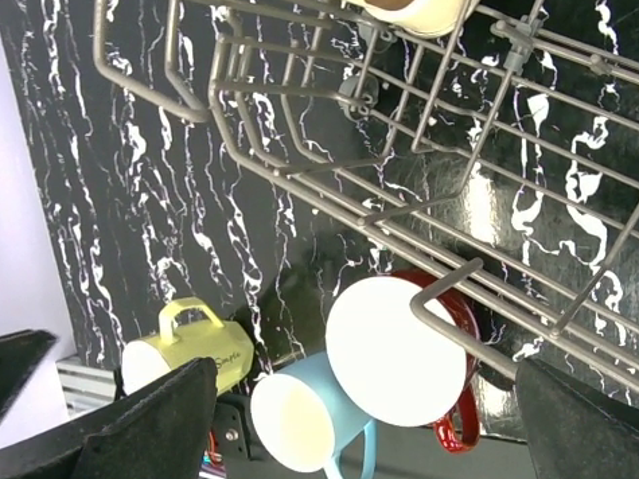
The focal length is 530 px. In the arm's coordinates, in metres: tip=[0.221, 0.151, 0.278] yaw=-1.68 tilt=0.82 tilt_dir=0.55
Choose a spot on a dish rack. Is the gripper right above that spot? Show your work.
Dish rack: at (463, 275)
Where the gripper would land: (451, 319)
Gap right in the image ≈ -0.018 m (measured parallel to the ground, though from here the point appears right of the landing spot)
Gap up in the image ≈ 0.005 m
Image right, in the arm's axes = (cos(yaw), sin(yaw)) = (cos(-1.68), sin(-1.68)) = (-0.109, -0.994)
Image up, in the arm's axes = (-sin(yaw), cos(yaw)) = (0.994, -0.109)
Move = gap right × image right + gap up × image up = -0.018 × (-0.109, -0.994) + 0.005 × (0.994, -0.109) = (0.007, 0.017) m
Goal = tip + move = (0.221, 0.151) + (0.007, 0.017) = (0.228, 0.168) m
Length of the move = √(0.007² + 0.017²) = 0.018 m
Lined up (within 0.02 m)? 0.018 < 0.02, so yes
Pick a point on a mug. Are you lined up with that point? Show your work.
Mug: at (304, 415)
Where the gripper would land: (451, 319)
Gap right in the image ≈ -0.186 m
Gap up in the image ≈ -0.144 m
Image right, in the arm's axes = (cos(yaw), sin(yaw)) = (cos(-1.68), sin(-1.68)) = (-0.109, -0.994)
Image up, in the arm's axes = (-sin(yaw), cos(yaw)) = (0.994, -0.109)
Move = gap right × image right + gap up × image up = -0.186 × (-0.109, -0.994) + (-0.144) × (0.994, -0.109) = (-0.123, 0.201) m
Goal = tip + move = (0.221, 0.151) + (-0.123, 0.201) = (0.098, 0.352) m
Length of the move = √((-0.123)² + 0.201²) = 0.236 m
Lined up (within 0.02 m)? 0.236 ≥ 0.02, so no
